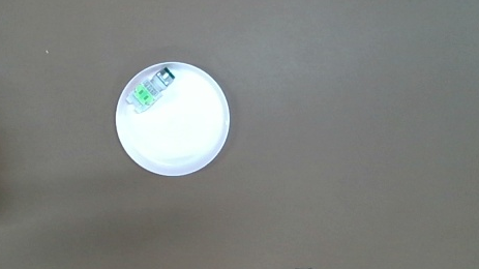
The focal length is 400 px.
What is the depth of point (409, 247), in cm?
67.9
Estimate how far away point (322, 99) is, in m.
0.664
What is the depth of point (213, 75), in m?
0.664
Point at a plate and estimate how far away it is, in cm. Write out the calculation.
Pixel: (178, 135)
Endpoints: (116, 118), (229, 118)
Size in the image = 229 - 116 = 113 px
Actual size ≈ 18.5 cm
Distance = focal length × actual size / size in the image = 400 × 18.5 / 113 = 65.5 cm
